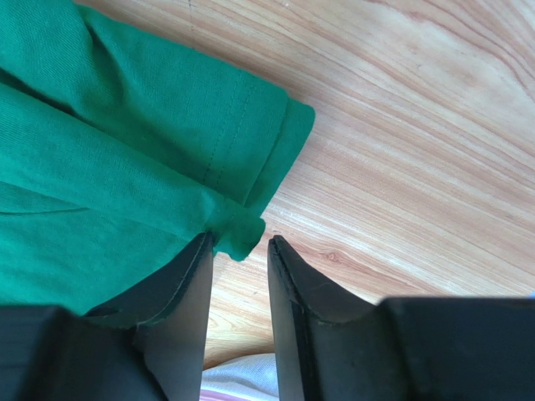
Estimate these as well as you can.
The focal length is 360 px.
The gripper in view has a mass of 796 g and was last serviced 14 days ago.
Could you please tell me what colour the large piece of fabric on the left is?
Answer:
The large piece of fabric on the left is green.
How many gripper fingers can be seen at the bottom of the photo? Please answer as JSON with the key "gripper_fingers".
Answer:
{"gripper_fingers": 2}
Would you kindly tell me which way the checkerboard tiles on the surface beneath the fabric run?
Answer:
The surface beneath the fabric has a light wood-grain pattern, not checkerboard tiles.
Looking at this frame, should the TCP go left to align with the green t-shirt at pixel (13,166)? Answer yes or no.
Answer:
Yes.
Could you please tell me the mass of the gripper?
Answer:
The gripper has a mass of 796 g.
